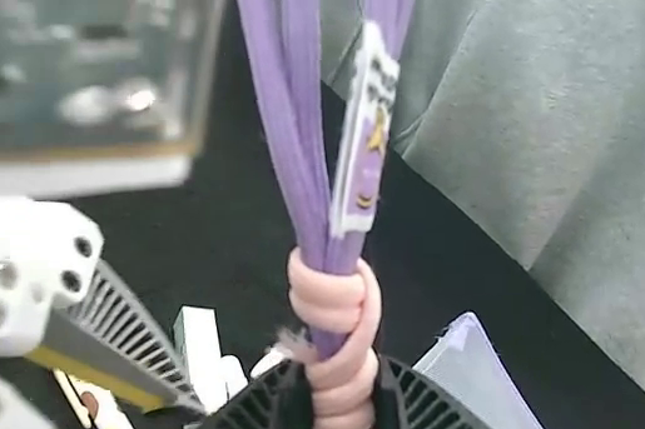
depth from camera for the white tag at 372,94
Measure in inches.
Depth: 4.0 inches.

